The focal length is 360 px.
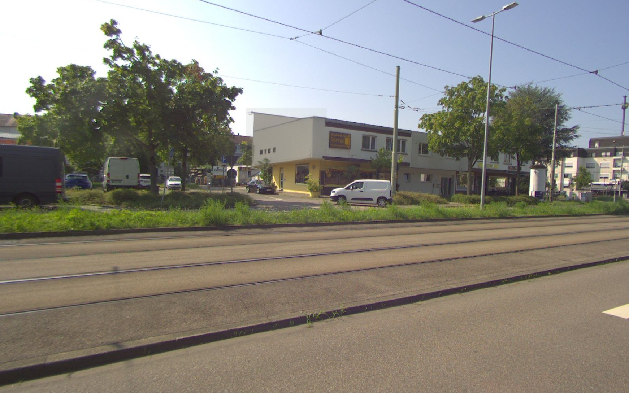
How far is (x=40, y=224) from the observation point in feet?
27.2

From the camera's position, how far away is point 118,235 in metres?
8.35

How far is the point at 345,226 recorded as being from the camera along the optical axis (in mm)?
11587

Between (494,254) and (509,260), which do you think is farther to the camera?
(494,254)

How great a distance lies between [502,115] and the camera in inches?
1411

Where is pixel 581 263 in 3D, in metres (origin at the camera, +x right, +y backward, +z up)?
(5.55, -7.43, -1.34)

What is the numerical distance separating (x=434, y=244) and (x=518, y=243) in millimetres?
2657

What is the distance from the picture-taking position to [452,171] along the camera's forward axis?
148 feet

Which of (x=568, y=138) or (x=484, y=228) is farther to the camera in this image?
(x=568, y=138)

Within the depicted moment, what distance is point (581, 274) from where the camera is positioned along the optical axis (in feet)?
21.0

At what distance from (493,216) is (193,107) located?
56.4ft

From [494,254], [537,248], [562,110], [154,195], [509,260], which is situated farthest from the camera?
[562,110]

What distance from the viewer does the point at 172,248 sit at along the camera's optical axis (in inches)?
276

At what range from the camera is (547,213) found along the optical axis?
2015cm

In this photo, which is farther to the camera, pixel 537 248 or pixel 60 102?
pixel 60 102

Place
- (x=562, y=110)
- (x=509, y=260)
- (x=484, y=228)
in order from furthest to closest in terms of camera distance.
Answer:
(x=562, y=110) → (x=484, y=228) → (x=509, y=260)

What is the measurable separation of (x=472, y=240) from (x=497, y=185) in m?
46.5

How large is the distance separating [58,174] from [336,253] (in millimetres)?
13693

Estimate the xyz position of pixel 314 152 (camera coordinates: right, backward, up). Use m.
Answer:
(-0.03, -32.30, 3.89)

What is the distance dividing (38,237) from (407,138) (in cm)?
3517

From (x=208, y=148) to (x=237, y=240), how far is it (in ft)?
70.6

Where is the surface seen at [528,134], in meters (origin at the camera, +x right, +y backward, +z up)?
(21.37, -35.59, 5.96)

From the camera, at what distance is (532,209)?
20.0m
